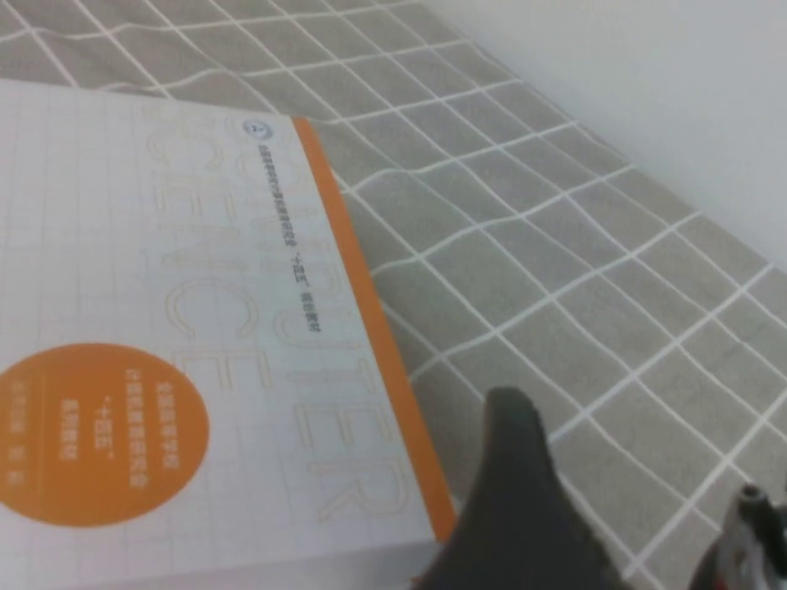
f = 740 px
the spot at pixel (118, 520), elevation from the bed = 42 millimeters
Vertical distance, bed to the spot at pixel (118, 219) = 41 millimeters
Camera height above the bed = 193 millimeters
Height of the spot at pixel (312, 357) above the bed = 42 millimeters
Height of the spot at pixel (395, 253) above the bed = 0 millimeters
